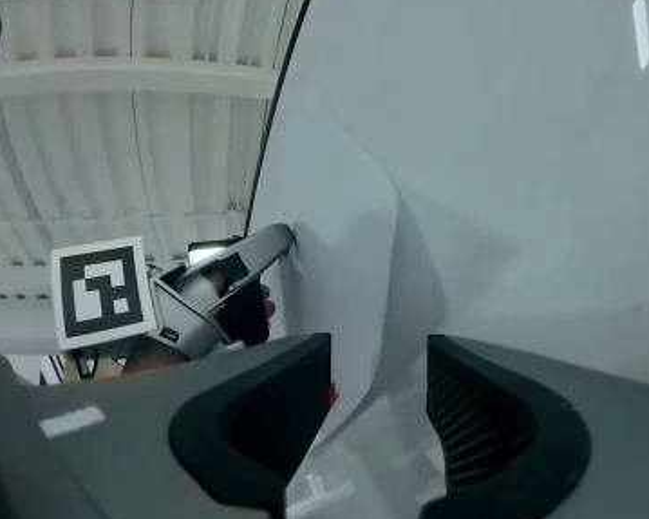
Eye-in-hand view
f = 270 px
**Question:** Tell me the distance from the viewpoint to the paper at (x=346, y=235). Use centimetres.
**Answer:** The paper at (x=346, y=235) sits about 17.6 centimetres away.

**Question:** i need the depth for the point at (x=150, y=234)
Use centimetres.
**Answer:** Its depth is about 188.7 centimetres.

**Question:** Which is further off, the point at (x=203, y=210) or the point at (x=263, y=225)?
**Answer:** The point at (x=203, y=210) is the farther one.

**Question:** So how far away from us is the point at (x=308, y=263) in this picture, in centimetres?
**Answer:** Close to 23.8 centimetres.

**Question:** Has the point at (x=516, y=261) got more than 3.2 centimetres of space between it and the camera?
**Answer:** Yes

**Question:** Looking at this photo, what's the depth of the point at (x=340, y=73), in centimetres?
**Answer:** Around 16.6 centimetres.

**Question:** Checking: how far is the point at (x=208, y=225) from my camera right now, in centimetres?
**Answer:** 198.3 centimetres, roughly.

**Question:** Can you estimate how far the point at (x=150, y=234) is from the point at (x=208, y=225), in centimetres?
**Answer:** 43.3 centimetres

